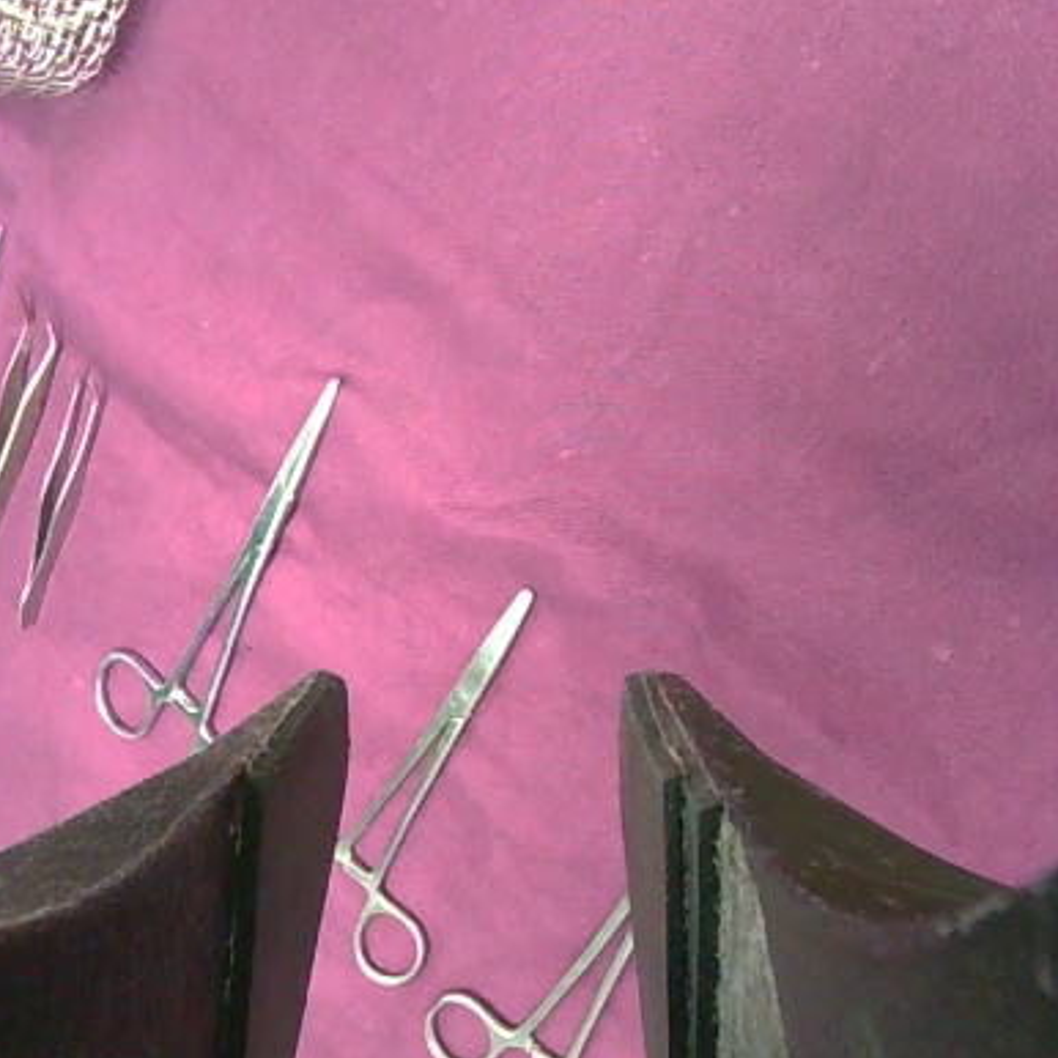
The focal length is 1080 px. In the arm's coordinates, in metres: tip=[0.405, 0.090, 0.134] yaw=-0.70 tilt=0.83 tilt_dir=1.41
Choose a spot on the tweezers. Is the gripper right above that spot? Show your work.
Tweezers: at (64, 475)
Where the gripper would land: (735, 556)
Offset right in the image: about -0.225 m
Offset up in the image: about 0.006 m
Image right, in the arm's axes = (cos(yaw), sin(yaw)) = (cos(-0.70), sin(-0.70)) = (0.765, -0.644)
Image up, in the arm's axes = (-sin(yaw), cos(yaw)) = (0.644, 0.765)
Move = offset right * image right + offset up * image up = -0.225 * (0.765, -0.644) + 0.006 * (0.644, 0.765) = (-0.168, 0.149) m
Target = tip + move = (0.405, 0.090) + (-0.168, 0.149) = (0.237, 0.239) m
Distance to move = sqrt((-0.168)^2 + 0.149^2) = 0.225 m
Lined up (within 0.02 m)? 0.225 >= 0.02, so no
